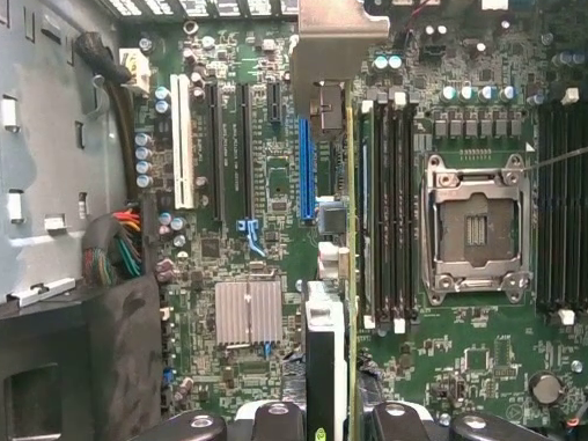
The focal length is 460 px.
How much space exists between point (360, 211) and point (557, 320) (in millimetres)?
151

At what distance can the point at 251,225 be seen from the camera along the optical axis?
0.300m

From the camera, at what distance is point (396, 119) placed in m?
0.303

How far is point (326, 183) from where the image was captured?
1.015 feet

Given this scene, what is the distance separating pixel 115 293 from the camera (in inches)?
9.06

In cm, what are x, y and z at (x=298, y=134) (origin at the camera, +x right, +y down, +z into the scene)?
(0.3, -5.8, 31.0)

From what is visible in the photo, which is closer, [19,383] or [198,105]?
[19,383]

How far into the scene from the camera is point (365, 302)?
1.003 ft

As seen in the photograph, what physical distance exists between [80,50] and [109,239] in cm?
10.1

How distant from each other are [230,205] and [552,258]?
0.226 m

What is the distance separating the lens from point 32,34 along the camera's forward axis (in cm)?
21.1

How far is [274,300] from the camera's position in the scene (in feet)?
1.019

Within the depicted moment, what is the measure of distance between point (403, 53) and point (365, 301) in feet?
0.554

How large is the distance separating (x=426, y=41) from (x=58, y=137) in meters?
0.233

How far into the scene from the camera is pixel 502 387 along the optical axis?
12.41 inches

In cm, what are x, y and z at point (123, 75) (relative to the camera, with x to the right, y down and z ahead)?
(-9.7, -8.2, 26.2)

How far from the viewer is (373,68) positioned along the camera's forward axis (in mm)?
307

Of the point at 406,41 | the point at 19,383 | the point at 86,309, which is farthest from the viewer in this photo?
the point at 406,41

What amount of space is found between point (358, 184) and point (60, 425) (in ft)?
0.705

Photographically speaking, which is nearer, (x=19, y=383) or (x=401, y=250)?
(x=19, y=383)

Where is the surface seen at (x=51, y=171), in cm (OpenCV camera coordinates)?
(-11.7, -2.3, 22.2)

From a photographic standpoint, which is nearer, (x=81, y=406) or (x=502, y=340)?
(x=81, y=406)

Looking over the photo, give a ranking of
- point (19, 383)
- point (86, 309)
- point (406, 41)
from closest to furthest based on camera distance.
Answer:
point (19, 383)
point (86, 309)
point (406, 41)
